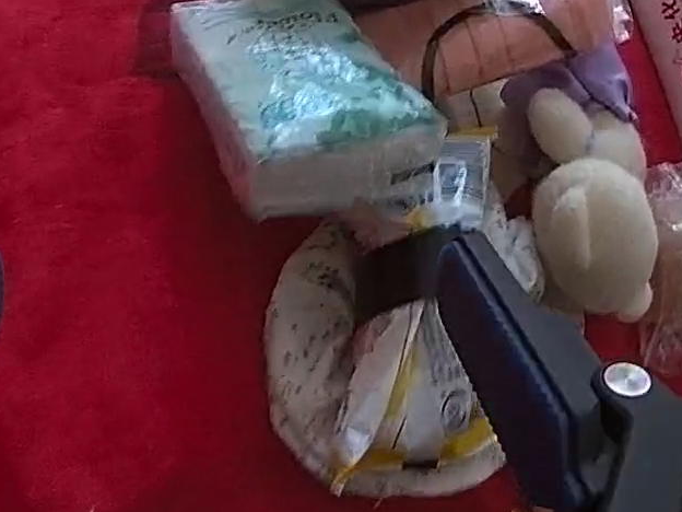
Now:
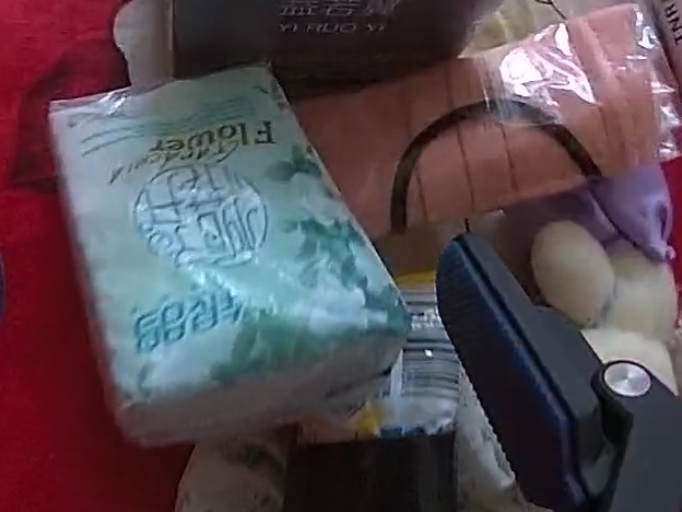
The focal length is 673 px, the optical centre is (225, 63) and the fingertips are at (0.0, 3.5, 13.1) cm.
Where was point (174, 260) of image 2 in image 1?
[283, 77]
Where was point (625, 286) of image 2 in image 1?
[600, 132]
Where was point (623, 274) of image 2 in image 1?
[598, 125]
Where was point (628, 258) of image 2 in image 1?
[601, 115]
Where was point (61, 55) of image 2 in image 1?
out of view
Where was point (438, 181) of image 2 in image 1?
[455, 60]
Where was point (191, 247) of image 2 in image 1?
[293, 71]
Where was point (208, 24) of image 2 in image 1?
out of view
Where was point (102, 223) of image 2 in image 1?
[226, 64]
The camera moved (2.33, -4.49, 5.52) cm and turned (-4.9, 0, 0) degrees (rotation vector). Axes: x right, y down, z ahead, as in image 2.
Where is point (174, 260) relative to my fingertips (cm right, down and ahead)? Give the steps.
In image 1: (283, 77)
Lens distortion: small
Corrected for the turn = (283, 77) rotated by (4.9, 0, 0) degrees = (283, 19)
Parallax in y = 19 - 260 = -241 px
Pixels from centre = 19 - 63 = -44 px
Depth = (focal length * move down - pixels from centre * move ahead) / parallax = (673 * (-4.49) - (-44) * 5.52) / (-241) = (-3021.77 - (-242.88)) / (-241) = -2778.89 / (-241) = 11.5 cm
Right of the camera = (x - centre x) * depth / focal length = (174 - 225) * 11.5 / 673 = -0.9 cm
Down from the camera = (y - centre y) * depth / focal length = (260 - 63) * 11.5 / 673 = 3.4 cm
Offset = (right, down, depth) - fingertips = (-0.9, 3.4, 11.5) - (0.0, 3.5, 13.1) = (-0.9, -0.1, -1.6) cm
Is that point where the fingertips would close? yes
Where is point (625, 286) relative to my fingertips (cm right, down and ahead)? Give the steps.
In image 1: (600, 132)
Lens distortion: too large to triangulate
Depth ~ 12.8 cm
Right of the camera ~ 9.2 cm
Down from the camera ~ 5.1 cm
Offset = (right, down, depth) - fingertips = (9.2, 5.1, 12.8) - (0.0, 3.5, 13.1) = (9.2, 1.6, -0.3) cm
Is that point where the fingertips would close? no
